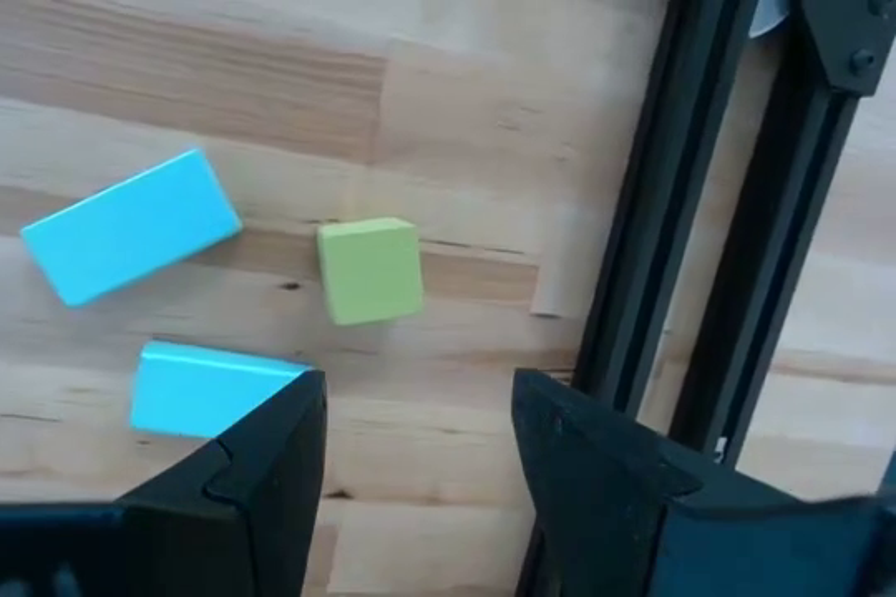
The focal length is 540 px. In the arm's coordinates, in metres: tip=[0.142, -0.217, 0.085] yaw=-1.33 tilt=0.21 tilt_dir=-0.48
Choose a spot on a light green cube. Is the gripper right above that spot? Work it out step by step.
Light green cube: at (372, 271)
Spot straight below the gripper: (379, 313)
Error right in the picture: about -0.003 m
Error up in the picture: about 0.014 m
Picture right, in the arm's axes = (cos(yaw), sin(yaw)) = (cos(-1.33), sin(-1.33)) = (0.238, -0.971)
Picture up, in the arm's axes = (-sin(yaw), cos(yaw)) = (0.971, 0.238)
Move = error right * picture right + error up * picture up = -0.003 * (0.238, -0.971) + 0.014 * (0.971, 0.238) = (0.013, 0.006) m
Goal = tip + move = (0.142, -0.217) + (0.013, 0.006) = (0.155, -0.211) m
Length of the move = sqrt(0.013^2 + 0.006^2) = 0.014 m
Lined up (within 0.02 m)? 0.014 < 0.02, so yes
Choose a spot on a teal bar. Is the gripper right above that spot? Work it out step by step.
Teal bar: at (133, 228)
Spot straight below the gripper: (379, 313)
Error right in the picture: about -0.079 m
Error up in the picture: about 0.028 m
Picture right, in the arm's axes = (cos(yaw), sin(yaw)) = (cos(-1.33), sin(-1.33)) = (0.238, -0.971)
Picture up, in the arm's axes = (-sin(yaw), cos(yaw)) = (0.971, 0.238)
Move = error right * picture right + error up * picture up = -0.079 * (0.238, -0.971) + 0.028 * (0.971, 0.238) = (0.008, 0.083) m
Goal = tip + move = (0.142, -0.217) + (0.008, 0.083) = (0.150, -0.134) m
Length of the move = sqrt(0.008^2 + 0.083^2) = 0.083 m
Lined up (within 0.02 m)? 0.083 >= 0.02, so no
